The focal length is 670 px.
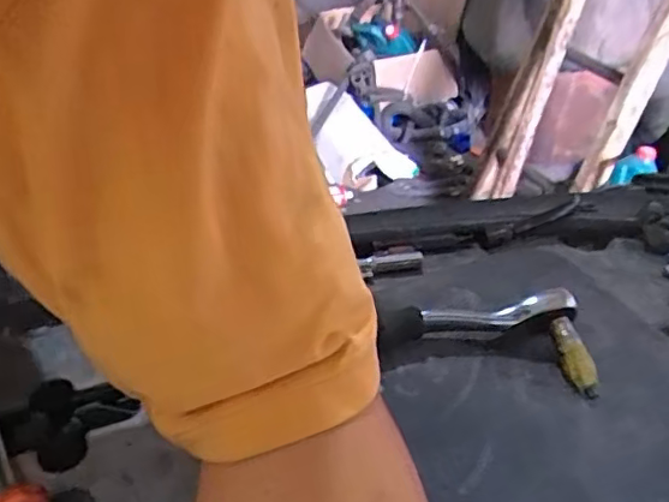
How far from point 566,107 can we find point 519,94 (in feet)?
1.410

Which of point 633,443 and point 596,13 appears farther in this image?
point 596,13

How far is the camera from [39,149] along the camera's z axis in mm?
193

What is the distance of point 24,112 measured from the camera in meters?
0.188

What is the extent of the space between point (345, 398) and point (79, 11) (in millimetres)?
139

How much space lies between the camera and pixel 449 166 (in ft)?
7.973

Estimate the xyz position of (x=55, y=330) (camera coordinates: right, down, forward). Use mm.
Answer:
(-162, 46, 390)

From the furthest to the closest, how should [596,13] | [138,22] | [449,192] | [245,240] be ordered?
[449,192]
[596,13]
[245,240]
[138,22]

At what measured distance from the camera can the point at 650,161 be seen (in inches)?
66.06

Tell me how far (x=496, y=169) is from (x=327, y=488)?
1.868 m

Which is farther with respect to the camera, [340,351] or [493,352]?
[493,352]

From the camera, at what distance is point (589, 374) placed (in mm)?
325

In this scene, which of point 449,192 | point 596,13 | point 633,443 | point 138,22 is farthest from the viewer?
point 449,192

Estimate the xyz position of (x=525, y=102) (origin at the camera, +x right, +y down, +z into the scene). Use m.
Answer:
(0.511, -0.397, 1.802)

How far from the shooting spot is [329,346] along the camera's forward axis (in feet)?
0.730

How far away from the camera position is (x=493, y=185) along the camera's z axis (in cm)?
198.6

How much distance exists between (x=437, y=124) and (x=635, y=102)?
1.002 metres

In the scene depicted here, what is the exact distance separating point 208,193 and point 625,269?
0.358 metres

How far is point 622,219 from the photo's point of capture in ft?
1.582

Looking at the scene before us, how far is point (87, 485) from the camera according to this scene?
303mm

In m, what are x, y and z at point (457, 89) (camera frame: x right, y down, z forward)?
(0.479, -0.631, 2.631)

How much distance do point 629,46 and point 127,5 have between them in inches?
79.79

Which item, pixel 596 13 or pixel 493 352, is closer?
pixel 493 352
